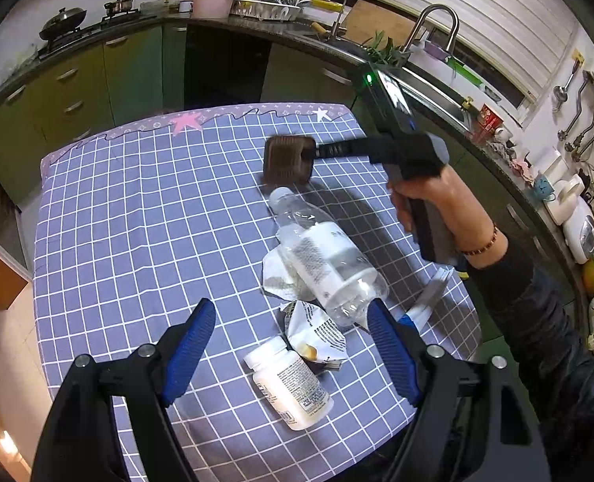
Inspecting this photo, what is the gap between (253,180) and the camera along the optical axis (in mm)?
330

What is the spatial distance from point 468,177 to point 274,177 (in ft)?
2.32

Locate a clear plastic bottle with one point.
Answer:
(324, 253)

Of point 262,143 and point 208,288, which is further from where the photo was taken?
point 262,143

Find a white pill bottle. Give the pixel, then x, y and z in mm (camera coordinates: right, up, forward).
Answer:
(289, 384), at (-5, -115, 171)

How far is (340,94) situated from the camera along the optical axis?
74.1 centimetres

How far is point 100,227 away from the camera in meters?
0.23

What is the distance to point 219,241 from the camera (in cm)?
27.0

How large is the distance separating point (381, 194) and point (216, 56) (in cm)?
108.8

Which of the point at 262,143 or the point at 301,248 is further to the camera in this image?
the point at 262,143

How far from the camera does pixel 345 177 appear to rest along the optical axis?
38.6cm

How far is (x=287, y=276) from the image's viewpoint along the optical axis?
0.845 feet

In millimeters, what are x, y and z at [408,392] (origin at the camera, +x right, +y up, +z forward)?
(39, -53, 66)

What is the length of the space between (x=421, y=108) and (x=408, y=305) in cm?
63.7

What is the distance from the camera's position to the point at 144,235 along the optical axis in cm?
24.5

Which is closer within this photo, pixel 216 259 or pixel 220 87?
pixel 216 259

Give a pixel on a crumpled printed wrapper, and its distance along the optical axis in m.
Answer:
[318, 330], 0.216 m

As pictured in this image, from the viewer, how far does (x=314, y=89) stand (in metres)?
0.78

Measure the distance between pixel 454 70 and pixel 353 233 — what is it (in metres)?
1.17

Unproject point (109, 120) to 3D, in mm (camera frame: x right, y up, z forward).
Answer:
(-1180, 764, 1041)
